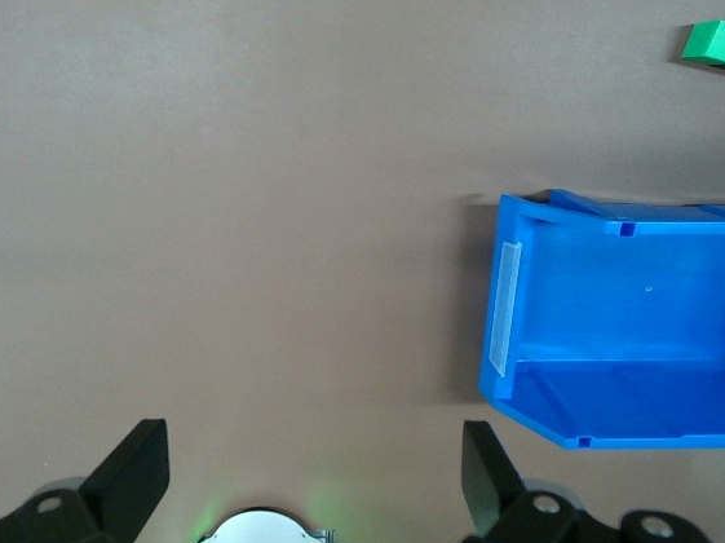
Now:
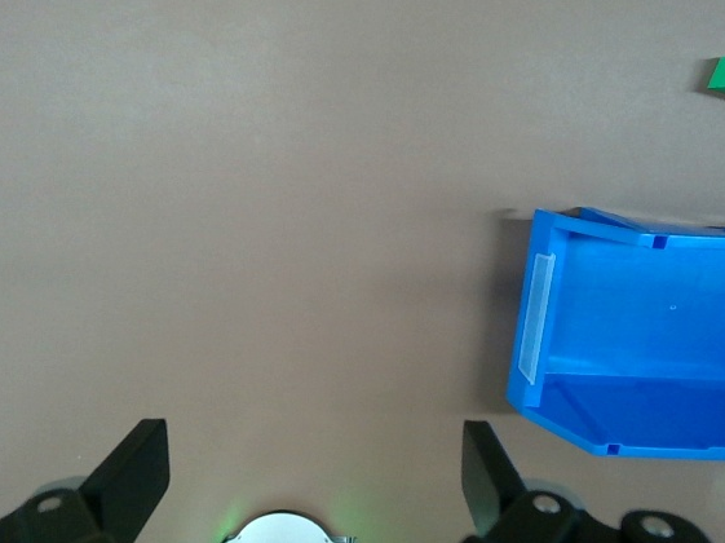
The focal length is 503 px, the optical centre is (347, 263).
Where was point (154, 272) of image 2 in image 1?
[106, 274]
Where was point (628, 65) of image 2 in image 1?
[597, 35]
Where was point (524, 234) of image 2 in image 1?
[490, 220]
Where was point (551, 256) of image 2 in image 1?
[517, 245]
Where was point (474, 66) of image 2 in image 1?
[432, 43]
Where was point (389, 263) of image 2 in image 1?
[352, 255]
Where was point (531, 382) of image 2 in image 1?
[502, 374]
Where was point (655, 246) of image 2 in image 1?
[623, 234]
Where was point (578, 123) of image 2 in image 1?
[545, 100]
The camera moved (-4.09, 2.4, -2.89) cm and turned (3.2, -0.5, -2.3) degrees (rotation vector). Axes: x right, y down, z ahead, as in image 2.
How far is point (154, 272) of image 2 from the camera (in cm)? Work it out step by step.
Match in image 1: (106, 274)
Lens distortion: small
Corrected for the turn = (106, 274) rotated by (-3.2, 0.5, 2.3) degrees = (110, 292)
Disparity in x = 110 − 154 = -44 px
Pixels from centre = 110 − 347 = -237 px
Depth = (focal length × move right − pixels from centre × move ahead) / disparity = (503 × (-4.09) − (-237) × (-2.89)) / (-44) = (-2057.27 − 684.93) / (-44) = -2742.2 / (-44) = 62.3 cm
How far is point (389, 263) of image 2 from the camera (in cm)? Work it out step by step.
Match in image 1: (352, 255)
Lens distortion: small
Corrected for the turn = (352, 255) rotated by (-3.2, 0.5, 2.3) degrees = (356, 283)
Disparity in x = 356 − 389 = -33 px
Pixels from centre = 356 − 347 = 9 px
Depth = (focal length × move right − pixels from centre × move ahead) / disparity = (503 × (-4.09) − 9 × (-2.89)) / (-33) = (-2057.27 − (-26.01)) / (-33) = -2031.26 / (-33) = 61.6 cm
